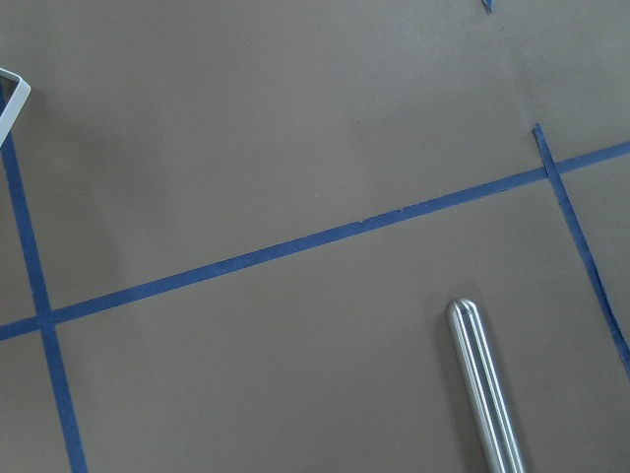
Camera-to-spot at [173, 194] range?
34.2 centimetres
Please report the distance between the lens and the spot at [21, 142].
33.7 centimetres
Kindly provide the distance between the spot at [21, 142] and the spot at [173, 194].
11.8 centimetres
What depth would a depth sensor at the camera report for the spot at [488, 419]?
32.7 centimetres
